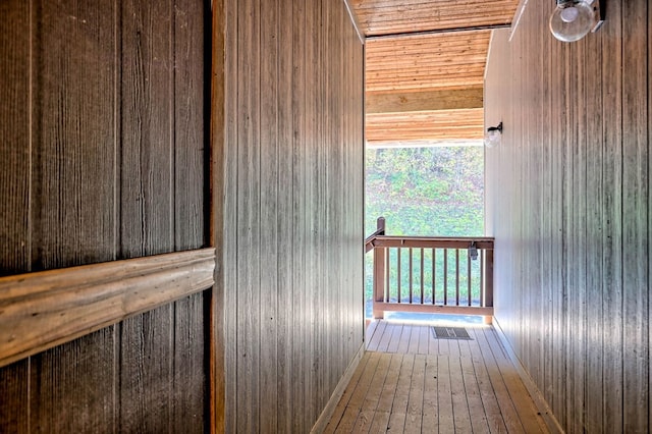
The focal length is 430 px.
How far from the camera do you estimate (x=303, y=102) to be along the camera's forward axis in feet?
6.40

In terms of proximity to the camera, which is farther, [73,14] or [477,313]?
[477,313]

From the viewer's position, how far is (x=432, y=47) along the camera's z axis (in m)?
5.09

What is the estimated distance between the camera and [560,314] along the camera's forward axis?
2.20 m

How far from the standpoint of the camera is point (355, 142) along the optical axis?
133 inches

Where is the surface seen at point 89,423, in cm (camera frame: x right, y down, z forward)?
(-39, 34, 70)

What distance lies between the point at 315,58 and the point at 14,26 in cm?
172

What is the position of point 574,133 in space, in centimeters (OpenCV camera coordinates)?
(116, -39, 198)

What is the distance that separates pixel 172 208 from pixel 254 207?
506 millimetres

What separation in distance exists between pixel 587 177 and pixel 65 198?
6.27ft

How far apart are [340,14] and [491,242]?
3.07 m

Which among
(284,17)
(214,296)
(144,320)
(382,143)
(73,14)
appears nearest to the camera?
(73,14)

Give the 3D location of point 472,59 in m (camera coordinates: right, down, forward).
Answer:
(1.85, -1.99, 5.39)

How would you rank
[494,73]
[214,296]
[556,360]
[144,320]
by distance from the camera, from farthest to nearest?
[494,73] → [556,360] → [214,296] → [144,320]

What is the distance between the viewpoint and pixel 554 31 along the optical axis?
1781 millimetres

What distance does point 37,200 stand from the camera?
62 centimetres

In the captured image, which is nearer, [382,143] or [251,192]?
[251,192]

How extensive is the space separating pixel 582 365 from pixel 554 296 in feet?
1.62

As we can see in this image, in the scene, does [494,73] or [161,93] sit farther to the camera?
[494,73]

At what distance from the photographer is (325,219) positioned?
235 cm

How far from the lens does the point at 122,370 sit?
764 mm

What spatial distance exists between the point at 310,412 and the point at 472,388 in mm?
1424

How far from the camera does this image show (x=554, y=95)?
2305 millimetres
